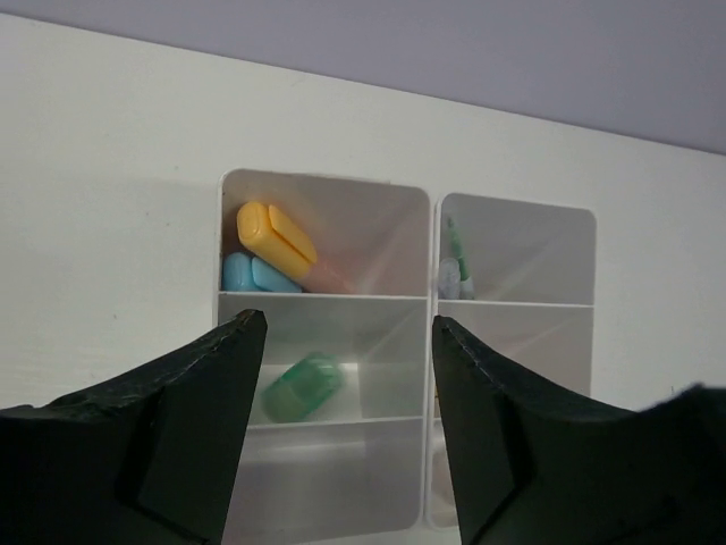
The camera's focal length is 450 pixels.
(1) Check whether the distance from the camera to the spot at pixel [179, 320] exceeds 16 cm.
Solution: Yes.
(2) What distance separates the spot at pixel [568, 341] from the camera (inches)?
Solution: Roughly 9.7 in from the viewpoint.
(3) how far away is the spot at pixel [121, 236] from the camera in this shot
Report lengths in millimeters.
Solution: Roughly 293 mm from the viewpoint.
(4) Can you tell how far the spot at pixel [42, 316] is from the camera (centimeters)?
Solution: Estimated at 25.8 cm.
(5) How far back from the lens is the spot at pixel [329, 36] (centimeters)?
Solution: About 38.6 cm from the camera.
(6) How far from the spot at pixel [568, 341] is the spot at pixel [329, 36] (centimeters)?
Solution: Around 31.7 cm, point to point.
